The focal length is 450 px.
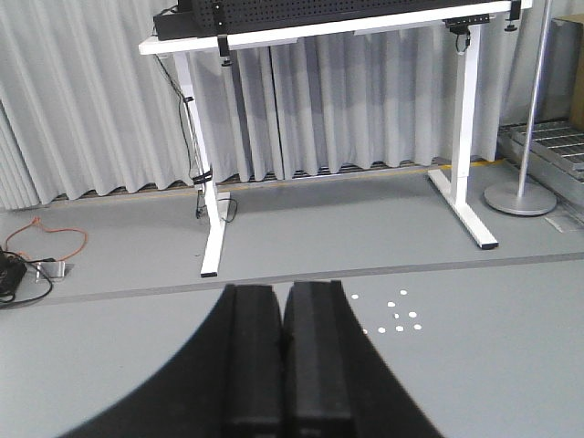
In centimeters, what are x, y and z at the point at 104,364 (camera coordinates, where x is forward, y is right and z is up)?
(134.7, -52.4, -48.6)

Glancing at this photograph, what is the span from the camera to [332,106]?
84.34 inches

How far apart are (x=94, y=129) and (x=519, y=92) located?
2135 mm

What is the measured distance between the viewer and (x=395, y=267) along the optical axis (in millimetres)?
1603

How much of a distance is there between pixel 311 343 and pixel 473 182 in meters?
2.21

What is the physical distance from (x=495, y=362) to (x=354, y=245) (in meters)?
0.67

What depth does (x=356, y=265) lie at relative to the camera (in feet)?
5.38

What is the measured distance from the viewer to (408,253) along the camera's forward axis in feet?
5.47

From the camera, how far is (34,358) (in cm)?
140.7

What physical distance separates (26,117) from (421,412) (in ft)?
8.11

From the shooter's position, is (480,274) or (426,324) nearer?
(426,324)

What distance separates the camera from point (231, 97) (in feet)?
6.89

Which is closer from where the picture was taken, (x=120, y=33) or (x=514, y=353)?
(x=514, y=353)

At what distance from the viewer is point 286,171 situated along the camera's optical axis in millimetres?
2265

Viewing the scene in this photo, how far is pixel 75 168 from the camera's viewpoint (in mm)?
2322

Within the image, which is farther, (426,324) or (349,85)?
(349,85)

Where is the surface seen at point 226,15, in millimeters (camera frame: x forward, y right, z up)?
(1325, -161, 540)
